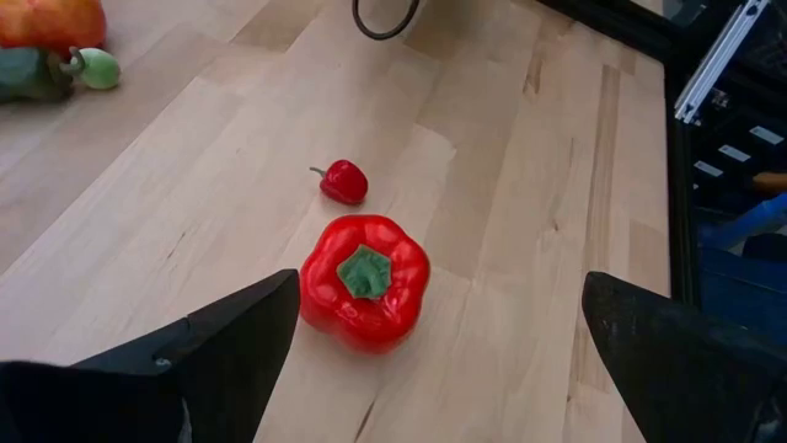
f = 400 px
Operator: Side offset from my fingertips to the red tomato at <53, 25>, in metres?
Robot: Left 0.254 m.
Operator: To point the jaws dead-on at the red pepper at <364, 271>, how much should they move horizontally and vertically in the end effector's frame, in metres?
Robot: Left 0.028 m, down 0.040 m.
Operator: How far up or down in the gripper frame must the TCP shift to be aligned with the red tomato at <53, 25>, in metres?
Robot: Up 0.094 m.
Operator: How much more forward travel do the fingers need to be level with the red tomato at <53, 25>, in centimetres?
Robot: 21.4 cm.
